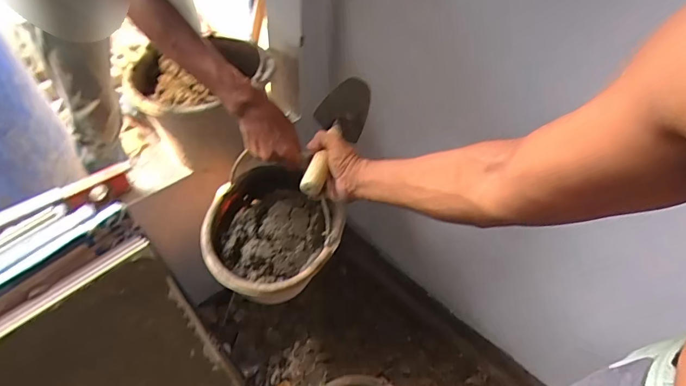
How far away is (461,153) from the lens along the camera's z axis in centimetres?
46.5

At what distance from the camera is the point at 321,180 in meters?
0.61

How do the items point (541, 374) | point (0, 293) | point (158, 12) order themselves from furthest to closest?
point (541, 374)
point (0, 293)
point (158, 12)

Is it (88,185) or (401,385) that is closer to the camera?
(88,185)

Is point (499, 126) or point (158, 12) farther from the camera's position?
point (499, 126)

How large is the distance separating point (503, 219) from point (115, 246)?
60.2 centimetres

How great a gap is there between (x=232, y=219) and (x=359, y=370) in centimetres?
58.6

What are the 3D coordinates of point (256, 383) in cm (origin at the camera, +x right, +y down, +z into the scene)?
(-21.5, 47.1, 105.3)

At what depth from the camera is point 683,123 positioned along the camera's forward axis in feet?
0.75

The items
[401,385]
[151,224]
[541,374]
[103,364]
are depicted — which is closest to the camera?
[103,364]

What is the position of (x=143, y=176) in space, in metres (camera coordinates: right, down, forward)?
(-0.420, -0.034, 0.893)

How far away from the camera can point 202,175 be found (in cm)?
87.3

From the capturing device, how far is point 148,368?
757mm

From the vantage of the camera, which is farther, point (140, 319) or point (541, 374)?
point (541, 374)

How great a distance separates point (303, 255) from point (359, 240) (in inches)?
23.05

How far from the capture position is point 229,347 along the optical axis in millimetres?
1100

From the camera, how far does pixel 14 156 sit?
990mm

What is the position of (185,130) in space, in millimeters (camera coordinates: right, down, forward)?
(-281, -111, 759)

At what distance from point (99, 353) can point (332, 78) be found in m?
0.82

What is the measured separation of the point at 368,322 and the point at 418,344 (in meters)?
0.15

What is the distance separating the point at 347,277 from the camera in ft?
4.10

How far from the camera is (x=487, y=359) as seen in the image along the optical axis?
116.4cm

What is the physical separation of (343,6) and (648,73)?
0.63m
